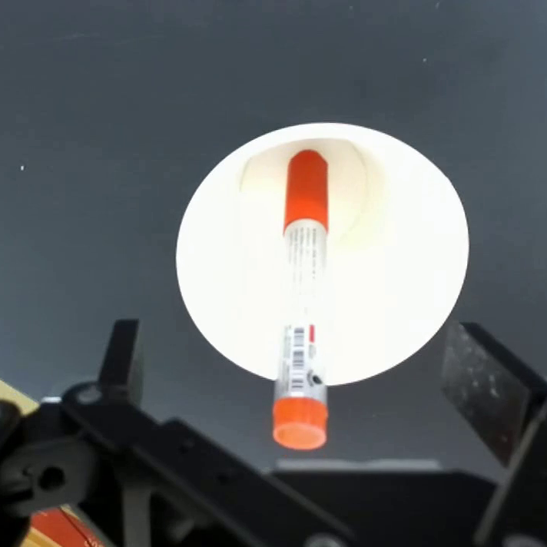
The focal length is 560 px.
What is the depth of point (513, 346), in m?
0.295
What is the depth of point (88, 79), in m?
0.274
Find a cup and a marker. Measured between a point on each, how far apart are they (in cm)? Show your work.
Cup: at (388, 292), depth ≈ 20.8 cm
Marker: at (300, 362), depth ≈ 18.2 cm
Difference in the image plane ≈ 4.4 cm
Depth difference = 20.8 - 18.2 = 2.6 cm
Straight-line distance = sqrt(difference in the image plane^2 + depth difference^2) = sqrt(4.4^2 + 2.6^2) = 5.1 cm
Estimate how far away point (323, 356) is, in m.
0.187
